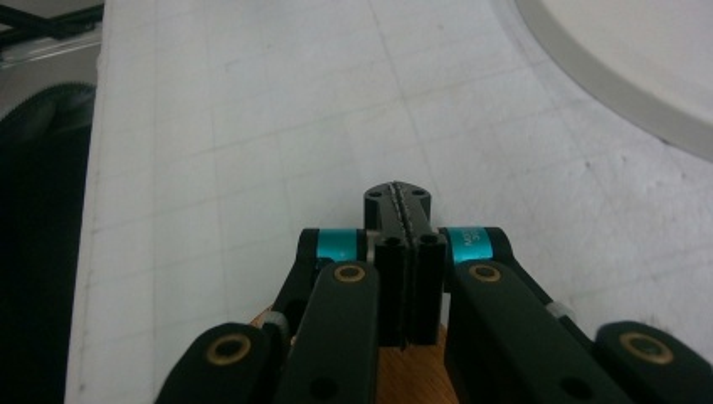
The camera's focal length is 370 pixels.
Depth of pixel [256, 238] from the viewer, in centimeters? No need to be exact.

12 cm.

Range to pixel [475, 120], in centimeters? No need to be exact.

Approximately 12 cm.

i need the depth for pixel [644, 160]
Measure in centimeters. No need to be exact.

About 11 cm from the camera.

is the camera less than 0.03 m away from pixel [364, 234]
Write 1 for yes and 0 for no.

0

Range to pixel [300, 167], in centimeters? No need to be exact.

I'd say 13 cm.

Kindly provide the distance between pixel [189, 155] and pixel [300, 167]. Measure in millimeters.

Around 43 mm.

